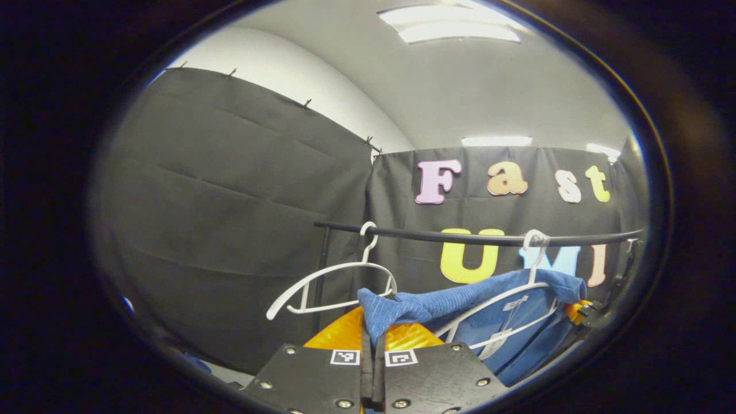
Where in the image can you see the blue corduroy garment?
(460, 298)

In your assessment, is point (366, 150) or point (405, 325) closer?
point (405, 325)

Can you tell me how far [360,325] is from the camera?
0.304 ft

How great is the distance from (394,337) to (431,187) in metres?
1.076

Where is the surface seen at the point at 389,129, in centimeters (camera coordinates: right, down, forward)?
(25.6, -113.5, 204.5)

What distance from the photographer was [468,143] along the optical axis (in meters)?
2.303

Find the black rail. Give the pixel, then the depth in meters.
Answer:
(460,238), 0.269 meters

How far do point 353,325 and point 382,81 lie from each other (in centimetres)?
217.1

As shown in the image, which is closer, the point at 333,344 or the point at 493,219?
the point at 333,344

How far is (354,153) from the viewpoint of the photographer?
4.021 ft

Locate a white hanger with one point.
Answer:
(530, 284)

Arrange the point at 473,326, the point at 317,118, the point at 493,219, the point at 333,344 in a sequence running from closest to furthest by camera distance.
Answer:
the point at 333,344 < the point at 473,326 < the point at 493,219 < the point at 317,118

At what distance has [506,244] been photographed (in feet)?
0.730

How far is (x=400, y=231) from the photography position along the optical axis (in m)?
0.336

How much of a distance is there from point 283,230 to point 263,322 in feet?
1.824

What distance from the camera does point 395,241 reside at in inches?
39.64

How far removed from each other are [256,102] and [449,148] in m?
1.254

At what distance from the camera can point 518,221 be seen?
0.722 m

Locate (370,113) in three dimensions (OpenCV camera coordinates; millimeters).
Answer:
(20, -1195, 1741)
